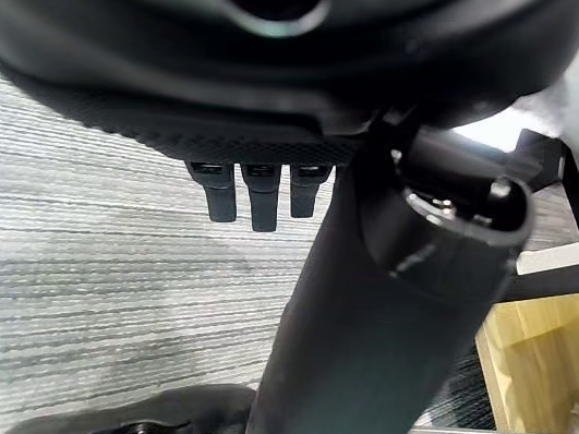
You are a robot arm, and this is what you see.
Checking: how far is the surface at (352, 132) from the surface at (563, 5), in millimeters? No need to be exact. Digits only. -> 33
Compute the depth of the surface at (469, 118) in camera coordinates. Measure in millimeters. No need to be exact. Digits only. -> 58
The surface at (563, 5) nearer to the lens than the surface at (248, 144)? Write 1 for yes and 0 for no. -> 1
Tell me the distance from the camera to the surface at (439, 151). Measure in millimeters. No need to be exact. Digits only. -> 56
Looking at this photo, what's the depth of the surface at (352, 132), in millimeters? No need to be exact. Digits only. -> 63
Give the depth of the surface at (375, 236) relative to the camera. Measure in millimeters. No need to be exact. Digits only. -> 50
